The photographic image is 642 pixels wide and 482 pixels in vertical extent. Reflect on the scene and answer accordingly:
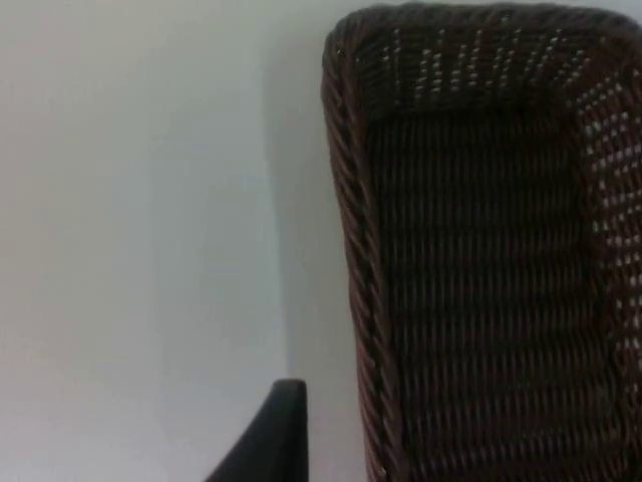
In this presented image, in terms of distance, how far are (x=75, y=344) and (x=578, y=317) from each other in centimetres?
27.4

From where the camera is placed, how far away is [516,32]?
338 millimetres

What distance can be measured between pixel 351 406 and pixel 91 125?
0.676 feet

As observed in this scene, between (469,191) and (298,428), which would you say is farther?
(469,191)

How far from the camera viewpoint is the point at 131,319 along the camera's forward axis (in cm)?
31.7

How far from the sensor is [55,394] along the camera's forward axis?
30.2cm

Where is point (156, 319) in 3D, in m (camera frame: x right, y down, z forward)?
(-0.087, 0.035, 0.319)

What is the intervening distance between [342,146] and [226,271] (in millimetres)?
92

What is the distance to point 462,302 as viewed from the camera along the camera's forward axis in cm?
34.4

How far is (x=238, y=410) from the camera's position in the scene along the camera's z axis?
316 mm

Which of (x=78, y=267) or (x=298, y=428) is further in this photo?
(x=78, y=267)

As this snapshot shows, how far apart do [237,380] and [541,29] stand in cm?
25.0

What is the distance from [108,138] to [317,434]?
19.4cm

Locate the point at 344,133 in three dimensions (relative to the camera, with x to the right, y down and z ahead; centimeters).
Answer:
(1.0, -5.9, 30.4)

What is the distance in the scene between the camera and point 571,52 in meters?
0.356

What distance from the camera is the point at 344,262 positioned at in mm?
344

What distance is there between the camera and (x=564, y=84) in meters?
0.374

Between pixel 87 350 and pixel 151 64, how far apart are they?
162 millimetres

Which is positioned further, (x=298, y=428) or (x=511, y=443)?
(x=511, y=443)

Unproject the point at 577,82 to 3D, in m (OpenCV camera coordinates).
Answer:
(0.151, -0.101, 0.371)

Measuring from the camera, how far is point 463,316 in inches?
13.46
